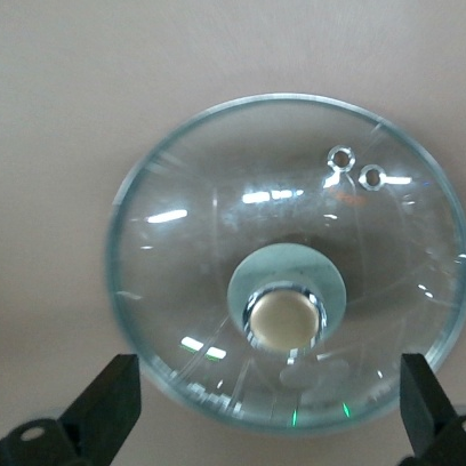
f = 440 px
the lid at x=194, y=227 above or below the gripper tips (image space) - Above.
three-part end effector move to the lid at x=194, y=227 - 5.7 cm left; 3.2 cm up; 12.1 cm forward.
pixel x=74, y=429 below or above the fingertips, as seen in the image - Below.
